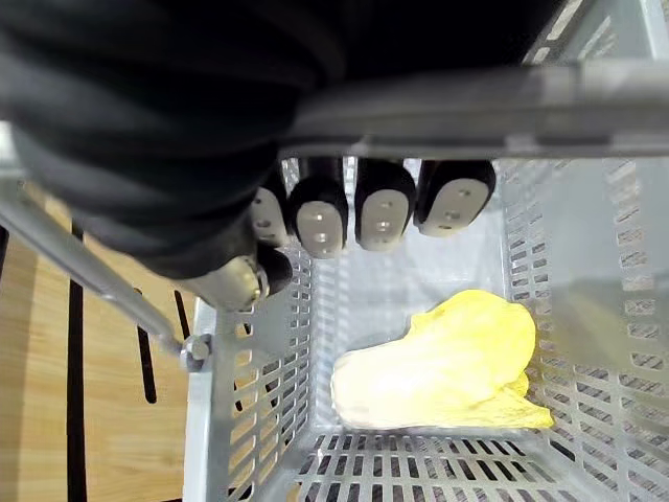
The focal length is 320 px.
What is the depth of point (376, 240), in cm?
10.0
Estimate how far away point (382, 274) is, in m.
0.320
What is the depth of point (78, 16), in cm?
3.5
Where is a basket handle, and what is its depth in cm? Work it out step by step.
Pixel: (470, 105)
Edges: (475, 73), (476, 157)
Size in pixels = √((476 - 475)² + (157 - 73)²) = 84 px
Real size ≈ 1.3 cm
Distance = focal length × real size / size in pixels = 320 × 1.3 / 84 = 5.0 cm
